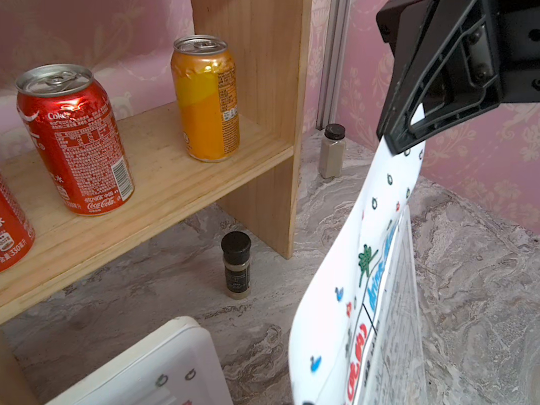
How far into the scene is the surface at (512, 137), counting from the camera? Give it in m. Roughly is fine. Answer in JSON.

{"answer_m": 0.65}

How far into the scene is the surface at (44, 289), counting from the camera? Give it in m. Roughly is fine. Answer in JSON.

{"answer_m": 0.29}

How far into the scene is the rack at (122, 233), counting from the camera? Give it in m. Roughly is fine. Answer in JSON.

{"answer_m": 0.33}

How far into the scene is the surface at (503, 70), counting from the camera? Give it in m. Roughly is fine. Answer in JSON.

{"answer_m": 0.19}

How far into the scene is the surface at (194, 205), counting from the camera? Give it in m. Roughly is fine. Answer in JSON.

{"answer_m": 0.37}

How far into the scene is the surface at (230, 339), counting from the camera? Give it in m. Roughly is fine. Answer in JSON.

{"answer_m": 0.48}

